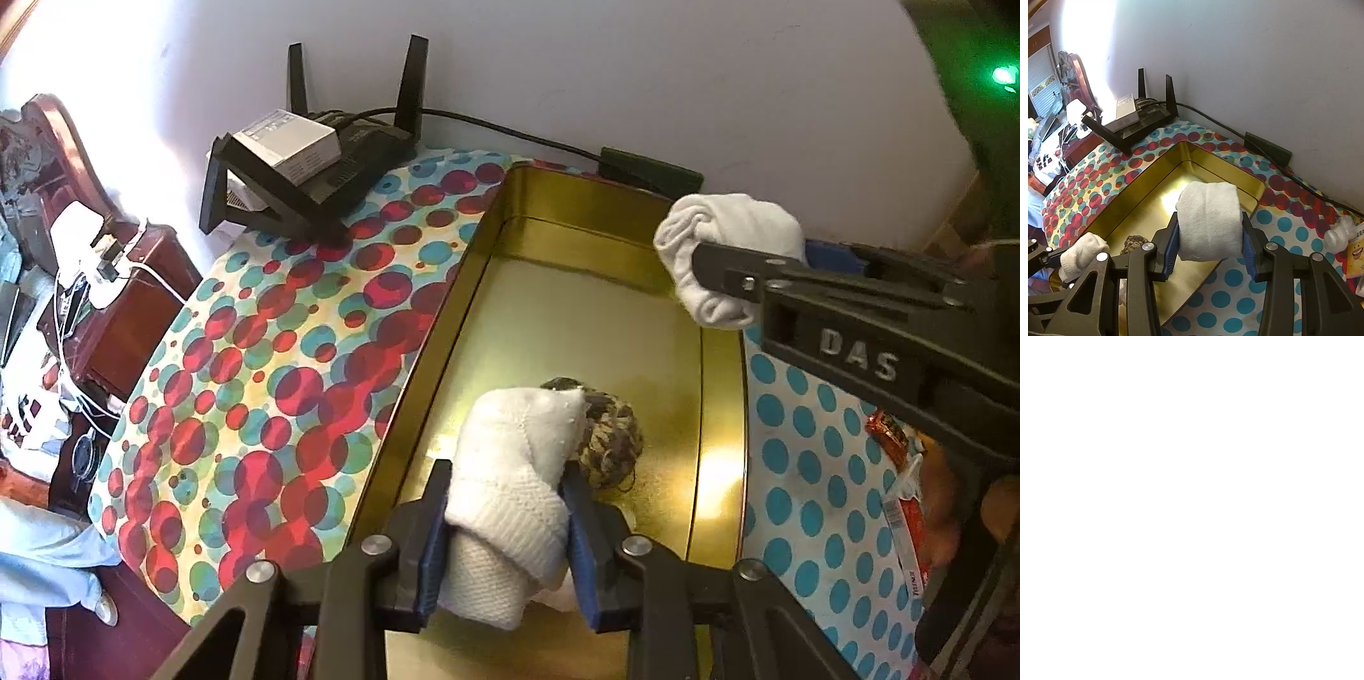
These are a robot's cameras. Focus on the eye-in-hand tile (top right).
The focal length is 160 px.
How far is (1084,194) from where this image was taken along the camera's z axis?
269 mm

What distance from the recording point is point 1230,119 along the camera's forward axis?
0.308 meters

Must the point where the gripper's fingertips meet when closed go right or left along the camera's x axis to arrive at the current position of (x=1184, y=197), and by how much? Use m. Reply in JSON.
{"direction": "left", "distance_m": 0.020}

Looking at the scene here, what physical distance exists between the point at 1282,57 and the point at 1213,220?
227mm

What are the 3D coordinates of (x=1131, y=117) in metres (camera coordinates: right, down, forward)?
(-0.143, -0.112, 0.319)

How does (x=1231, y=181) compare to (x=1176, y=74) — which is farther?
(x=1176, y=74)

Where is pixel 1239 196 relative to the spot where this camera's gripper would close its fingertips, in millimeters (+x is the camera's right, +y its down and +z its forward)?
(54, 1, 106)

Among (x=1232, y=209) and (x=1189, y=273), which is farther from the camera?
(x=1189, y=273)

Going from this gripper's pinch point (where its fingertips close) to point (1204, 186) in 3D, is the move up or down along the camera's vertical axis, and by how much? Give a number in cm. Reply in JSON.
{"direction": "up", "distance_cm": 2.9}

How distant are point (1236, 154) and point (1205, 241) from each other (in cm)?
22.1

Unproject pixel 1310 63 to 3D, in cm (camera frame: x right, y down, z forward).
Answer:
(14.6, -14.3, 13.6)

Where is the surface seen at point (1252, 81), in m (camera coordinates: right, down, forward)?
(0.088, -0.143, 0.220)

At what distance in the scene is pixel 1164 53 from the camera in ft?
0.960

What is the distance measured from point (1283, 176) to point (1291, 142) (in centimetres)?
6.3

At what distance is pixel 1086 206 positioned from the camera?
0.252 meters

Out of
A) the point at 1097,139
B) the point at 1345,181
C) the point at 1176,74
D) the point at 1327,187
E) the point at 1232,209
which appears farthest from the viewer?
the point at 1097,139

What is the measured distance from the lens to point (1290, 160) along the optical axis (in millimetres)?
261

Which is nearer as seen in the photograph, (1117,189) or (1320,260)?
(1320,260)

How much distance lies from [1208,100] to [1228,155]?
12.7 centimetres

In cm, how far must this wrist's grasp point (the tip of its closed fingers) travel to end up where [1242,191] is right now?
12.5

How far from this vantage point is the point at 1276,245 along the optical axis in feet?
0.234

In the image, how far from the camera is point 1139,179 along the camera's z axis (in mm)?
220

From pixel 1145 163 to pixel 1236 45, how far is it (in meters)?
0.270

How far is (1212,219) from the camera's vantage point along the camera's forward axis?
98mm

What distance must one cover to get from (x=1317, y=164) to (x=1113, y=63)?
0.710 meters

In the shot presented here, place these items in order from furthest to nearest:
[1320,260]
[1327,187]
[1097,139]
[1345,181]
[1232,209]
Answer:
[1097,139] → [1327,187] → [1345,181] → [1232,209] → [1320,260]

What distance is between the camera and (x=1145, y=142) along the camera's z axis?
0.344 metres
